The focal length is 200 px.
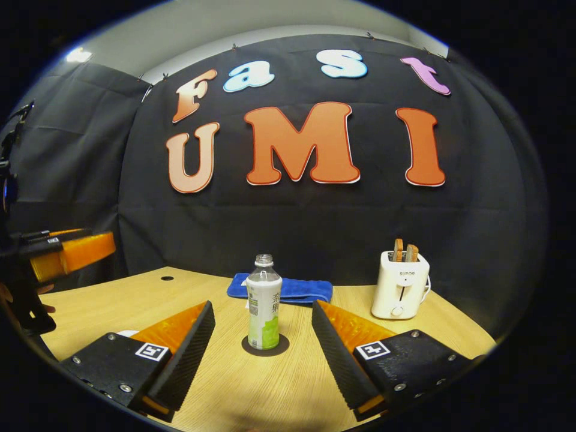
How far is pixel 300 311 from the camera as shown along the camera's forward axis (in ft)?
1.418

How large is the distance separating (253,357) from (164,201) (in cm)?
73.9

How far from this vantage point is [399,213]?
0.514 m

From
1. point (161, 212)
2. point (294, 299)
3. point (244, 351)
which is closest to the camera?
point (244, 351)

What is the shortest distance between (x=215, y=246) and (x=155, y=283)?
273 mm

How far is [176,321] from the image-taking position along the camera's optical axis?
9.1 cm

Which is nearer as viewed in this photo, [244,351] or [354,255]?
[244,351]

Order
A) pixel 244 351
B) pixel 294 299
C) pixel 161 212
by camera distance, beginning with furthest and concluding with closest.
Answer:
pixel 161 212
pixel 294 299
pixel 244 351

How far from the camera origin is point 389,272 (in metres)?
0.352

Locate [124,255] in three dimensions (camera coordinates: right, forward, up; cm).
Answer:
(-77.4, 65.7, -21.7)

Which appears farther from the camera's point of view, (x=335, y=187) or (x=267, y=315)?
(x=335, y=187)

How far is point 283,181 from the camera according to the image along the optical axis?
0.588 metres

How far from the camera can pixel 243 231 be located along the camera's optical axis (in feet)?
2.061

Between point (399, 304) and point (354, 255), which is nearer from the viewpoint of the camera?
point (399, 304)

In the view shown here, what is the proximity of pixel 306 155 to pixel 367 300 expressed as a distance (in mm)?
514

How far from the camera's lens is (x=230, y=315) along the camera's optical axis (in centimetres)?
39.1

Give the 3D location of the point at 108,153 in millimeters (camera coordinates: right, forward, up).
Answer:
(-876, 600, 374)

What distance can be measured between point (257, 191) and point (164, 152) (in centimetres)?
51.0

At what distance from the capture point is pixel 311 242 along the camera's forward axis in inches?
23.04

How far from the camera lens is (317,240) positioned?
581 millimetres

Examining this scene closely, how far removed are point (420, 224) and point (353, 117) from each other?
43.4 cm

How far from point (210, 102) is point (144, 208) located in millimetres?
623

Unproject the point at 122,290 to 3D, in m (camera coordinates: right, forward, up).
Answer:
(-0.519, 0.402, -0.273)
